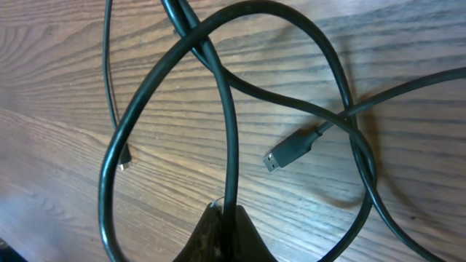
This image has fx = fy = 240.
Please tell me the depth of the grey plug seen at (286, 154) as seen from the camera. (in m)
Approximately 0.159 m.
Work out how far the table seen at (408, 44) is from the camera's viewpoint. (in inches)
Approximately 4.6 in.
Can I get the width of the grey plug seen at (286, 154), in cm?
Approximately 1.5 cm.
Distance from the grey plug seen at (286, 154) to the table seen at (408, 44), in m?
Approximately 0.089 m.
